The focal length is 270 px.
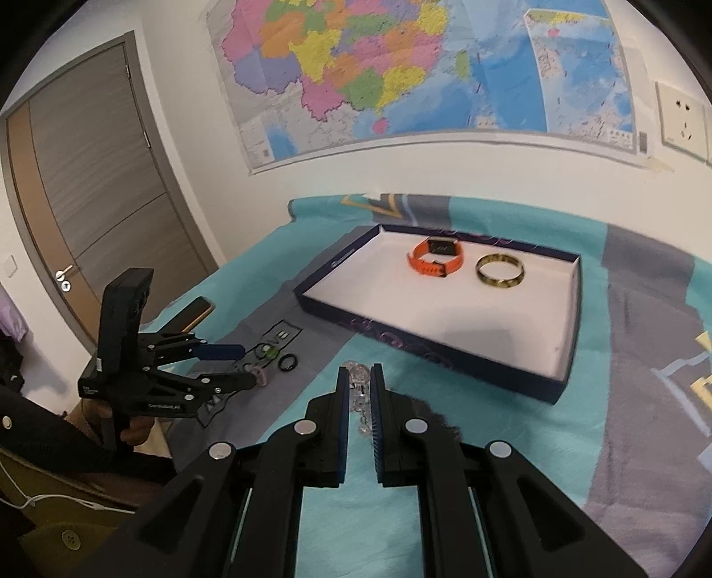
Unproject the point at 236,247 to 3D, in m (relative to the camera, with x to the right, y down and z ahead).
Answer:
(-0.576, -0.288, 1.192)

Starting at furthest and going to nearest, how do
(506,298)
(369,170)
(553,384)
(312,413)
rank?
(369,170), (506,298), (553,384), (312,413)

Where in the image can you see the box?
(414,345)

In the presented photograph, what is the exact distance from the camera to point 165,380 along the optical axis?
0.183 meters

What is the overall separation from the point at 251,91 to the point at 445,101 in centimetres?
52.1

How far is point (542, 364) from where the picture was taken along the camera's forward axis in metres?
0.191

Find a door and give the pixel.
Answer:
(89, 191)

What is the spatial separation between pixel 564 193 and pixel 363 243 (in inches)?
12.29

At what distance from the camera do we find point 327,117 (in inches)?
17.61

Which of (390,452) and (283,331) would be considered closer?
(390,452)

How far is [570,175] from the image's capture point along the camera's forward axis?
0.253 m

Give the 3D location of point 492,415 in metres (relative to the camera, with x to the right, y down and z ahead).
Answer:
(0.101, 0.081, 0.175)

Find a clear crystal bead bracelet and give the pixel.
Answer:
(358, 376)

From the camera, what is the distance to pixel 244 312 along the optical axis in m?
0.375

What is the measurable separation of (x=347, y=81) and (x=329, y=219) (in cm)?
31.1

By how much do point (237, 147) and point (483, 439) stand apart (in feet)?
3.058

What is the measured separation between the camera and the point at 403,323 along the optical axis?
27.7 centimetres

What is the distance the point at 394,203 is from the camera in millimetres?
470

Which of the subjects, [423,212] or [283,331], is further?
[423,212]

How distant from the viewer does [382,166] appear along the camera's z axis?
454 millimetres
